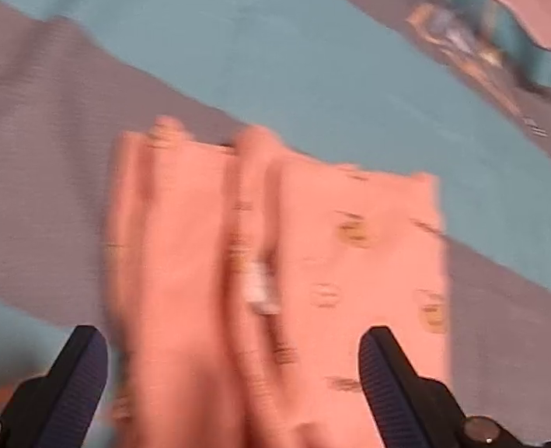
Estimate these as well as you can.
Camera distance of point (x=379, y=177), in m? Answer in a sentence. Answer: In camera coordinates, point (x=379, y=177) has a depth of 0.313 m.
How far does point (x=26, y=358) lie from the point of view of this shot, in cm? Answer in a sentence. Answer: The camera is separated from point (x=26, y=358) by 17.1 cm.
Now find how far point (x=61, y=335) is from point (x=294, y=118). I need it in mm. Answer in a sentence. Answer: From point (x=294, y=118) to point (x=61, y=335) it is 218 mm.
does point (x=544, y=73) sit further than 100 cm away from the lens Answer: nope
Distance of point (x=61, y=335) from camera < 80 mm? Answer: nope
